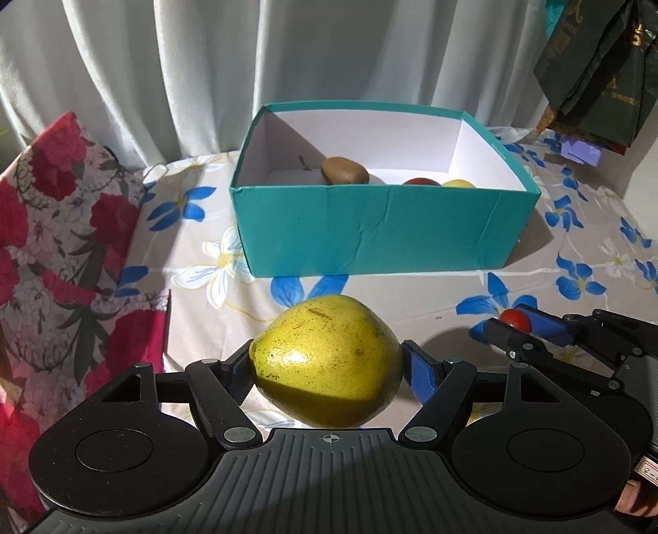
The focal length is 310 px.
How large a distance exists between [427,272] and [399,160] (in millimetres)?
204

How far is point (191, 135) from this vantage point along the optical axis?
43.7 cm

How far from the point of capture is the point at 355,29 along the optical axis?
38.0cm

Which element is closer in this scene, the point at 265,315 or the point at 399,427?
the point at 399,427

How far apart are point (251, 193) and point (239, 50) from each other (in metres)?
0.303

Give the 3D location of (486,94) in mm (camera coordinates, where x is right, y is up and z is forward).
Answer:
(328, 367, 500)

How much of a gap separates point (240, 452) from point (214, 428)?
0.011m

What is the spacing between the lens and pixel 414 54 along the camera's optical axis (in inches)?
16.94

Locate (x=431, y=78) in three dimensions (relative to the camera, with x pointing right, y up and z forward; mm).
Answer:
(195, 365, 477)

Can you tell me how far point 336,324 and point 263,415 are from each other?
6.10 inches

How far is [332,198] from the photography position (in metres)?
0.235

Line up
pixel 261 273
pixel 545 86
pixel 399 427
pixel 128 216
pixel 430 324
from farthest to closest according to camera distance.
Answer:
pixel 545 86 → pixel 128 216 → pixel 261 273 → pixel 430 324 → pixel 399 427

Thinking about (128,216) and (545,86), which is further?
(545,86)

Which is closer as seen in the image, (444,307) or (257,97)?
(444,307)

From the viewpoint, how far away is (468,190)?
0.232 meters

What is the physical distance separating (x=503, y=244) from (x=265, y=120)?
1.090 feet

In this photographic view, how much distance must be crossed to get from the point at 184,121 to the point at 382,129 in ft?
1.015

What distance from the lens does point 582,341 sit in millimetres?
146

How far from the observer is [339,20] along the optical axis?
35.8 centimetres

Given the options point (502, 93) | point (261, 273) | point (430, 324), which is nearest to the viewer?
point (430, 324)

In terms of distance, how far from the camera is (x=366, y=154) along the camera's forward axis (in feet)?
1.392

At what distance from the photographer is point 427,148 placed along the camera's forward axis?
415 millimetres

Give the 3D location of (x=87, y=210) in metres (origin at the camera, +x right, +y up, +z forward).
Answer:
(-0.290, 0.072, 0.281)
